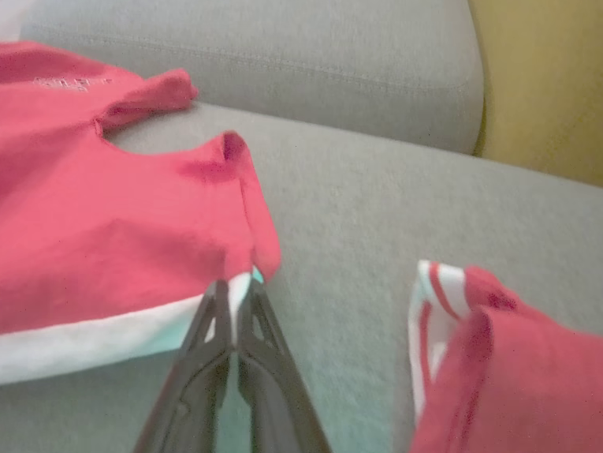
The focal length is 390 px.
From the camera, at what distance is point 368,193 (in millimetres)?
245

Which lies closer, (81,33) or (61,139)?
(61,139)

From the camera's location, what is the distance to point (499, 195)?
26.6 cm

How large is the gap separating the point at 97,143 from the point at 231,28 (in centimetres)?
29.4

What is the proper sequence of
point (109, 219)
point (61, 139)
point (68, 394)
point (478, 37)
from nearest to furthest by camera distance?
point (68, 394), point (109, 219), point (61, 139), point (478, 37)

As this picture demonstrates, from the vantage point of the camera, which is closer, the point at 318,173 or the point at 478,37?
the point at 318,173

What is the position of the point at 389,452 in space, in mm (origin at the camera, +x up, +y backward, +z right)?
(-81, -139, 32)

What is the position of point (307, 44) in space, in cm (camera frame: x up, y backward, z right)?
(19.3, -43.7, 0.4)

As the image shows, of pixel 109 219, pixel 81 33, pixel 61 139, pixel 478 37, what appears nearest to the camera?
pixel 109 219

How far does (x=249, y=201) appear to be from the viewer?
17.8cm

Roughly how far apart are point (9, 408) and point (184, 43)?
403 millimetres

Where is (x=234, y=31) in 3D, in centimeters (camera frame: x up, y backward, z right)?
(21.3, -43.8, -7.5)

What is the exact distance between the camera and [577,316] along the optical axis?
7.98 inches

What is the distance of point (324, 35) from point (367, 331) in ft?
1.218

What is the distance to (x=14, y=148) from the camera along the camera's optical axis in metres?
0.172

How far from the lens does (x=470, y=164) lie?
0.287m

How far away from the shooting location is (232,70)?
419 millimetres

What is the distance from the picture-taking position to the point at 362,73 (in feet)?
1.395

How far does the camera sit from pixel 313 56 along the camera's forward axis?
42.8cm

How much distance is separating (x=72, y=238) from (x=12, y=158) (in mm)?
67

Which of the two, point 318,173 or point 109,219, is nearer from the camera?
point 109,219

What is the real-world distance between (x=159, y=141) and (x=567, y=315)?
235 mm

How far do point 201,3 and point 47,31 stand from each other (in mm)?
184
